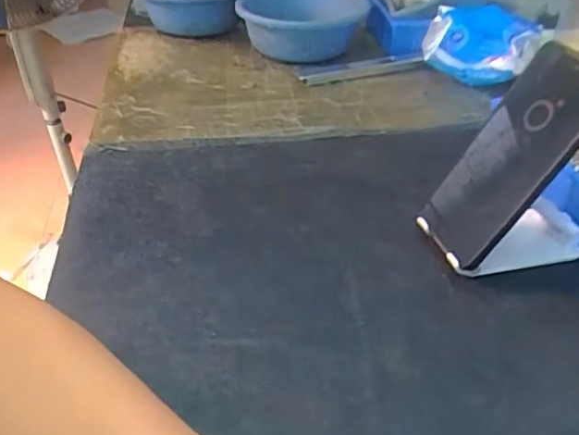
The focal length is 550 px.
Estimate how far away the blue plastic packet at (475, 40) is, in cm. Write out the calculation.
Opposite edges: (422, 43), (541, 43)
Real size ≈ 15.7 cm
Size in the image = 541 − 422 = 119 px
Distance from the camera = focal length × real size / size in the image = 550 × 15.7 / 119 = 72.6 cm
